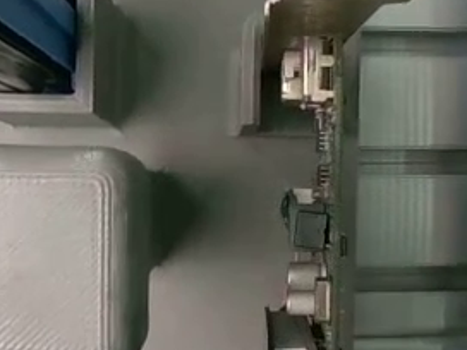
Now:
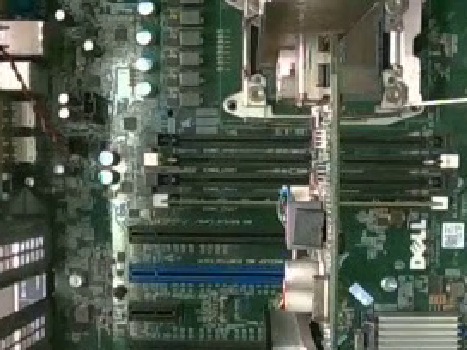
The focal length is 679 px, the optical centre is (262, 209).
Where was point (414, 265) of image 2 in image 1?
out of view
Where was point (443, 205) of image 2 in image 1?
out of view
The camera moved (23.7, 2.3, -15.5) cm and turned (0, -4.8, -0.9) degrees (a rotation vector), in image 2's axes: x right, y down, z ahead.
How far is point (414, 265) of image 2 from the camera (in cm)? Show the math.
In image 1: out of view, so can't triangulate
Depth by eye ≈ 35.1 cm
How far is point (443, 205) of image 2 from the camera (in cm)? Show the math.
In image 1: out of view, so can't triangulate
Depth by eye ≈ 33.1 cm
